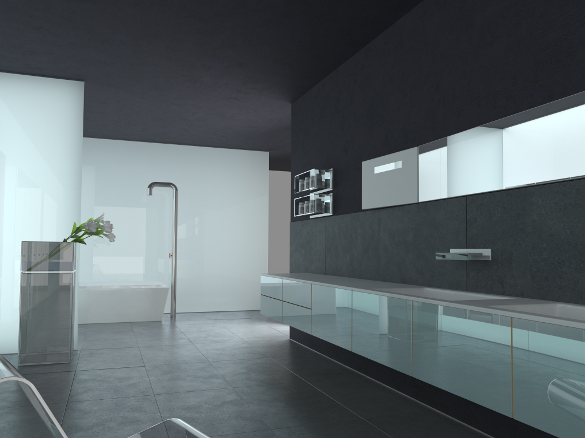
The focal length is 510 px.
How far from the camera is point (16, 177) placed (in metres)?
6.82

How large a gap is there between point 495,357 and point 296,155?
18.4ft

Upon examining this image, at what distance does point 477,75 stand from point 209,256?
839 cm

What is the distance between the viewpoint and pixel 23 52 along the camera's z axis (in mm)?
6161

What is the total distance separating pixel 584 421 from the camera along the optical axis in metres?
2.27

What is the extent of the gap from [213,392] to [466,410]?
235 centimetres

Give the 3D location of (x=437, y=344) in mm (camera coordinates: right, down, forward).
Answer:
(939, 739, 3273)

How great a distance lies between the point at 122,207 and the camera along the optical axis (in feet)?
35.8

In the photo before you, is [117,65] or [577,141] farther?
[117,65]

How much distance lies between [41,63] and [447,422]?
248 inches

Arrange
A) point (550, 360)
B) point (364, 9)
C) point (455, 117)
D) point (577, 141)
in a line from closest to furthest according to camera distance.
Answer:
point (550, 360) < point (577, 141) < point (455, 117) < point (364, 9)

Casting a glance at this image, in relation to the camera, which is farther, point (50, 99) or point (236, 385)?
point (50, 99)

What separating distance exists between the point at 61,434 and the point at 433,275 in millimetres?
3278

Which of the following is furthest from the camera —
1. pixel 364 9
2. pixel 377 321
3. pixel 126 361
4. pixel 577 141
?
pixel 126 361

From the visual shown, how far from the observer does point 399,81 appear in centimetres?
517

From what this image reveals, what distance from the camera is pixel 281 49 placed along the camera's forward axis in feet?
19.7

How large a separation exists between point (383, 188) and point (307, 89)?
2.87 meters

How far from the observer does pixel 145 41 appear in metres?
5.79

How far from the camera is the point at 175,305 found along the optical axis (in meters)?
10.5

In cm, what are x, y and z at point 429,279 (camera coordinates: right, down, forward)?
(124, 45, 458)

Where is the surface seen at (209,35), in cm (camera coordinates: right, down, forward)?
(-92, -216, 563)

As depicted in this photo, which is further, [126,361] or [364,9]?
[126,361]

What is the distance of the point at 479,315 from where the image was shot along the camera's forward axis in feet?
9.56
